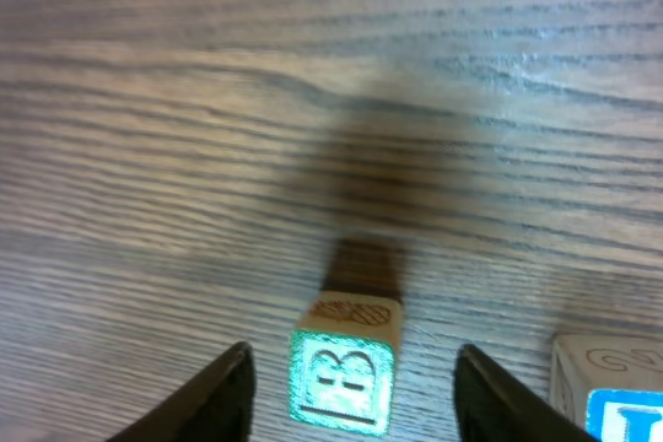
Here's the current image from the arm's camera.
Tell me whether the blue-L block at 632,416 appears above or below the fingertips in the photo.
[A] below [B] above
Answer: A
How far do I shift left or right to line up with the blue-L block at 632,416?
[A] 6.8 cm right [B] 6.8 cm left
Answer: A
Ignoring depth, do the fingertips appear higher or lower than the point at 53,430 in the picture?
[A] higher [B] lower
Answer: A
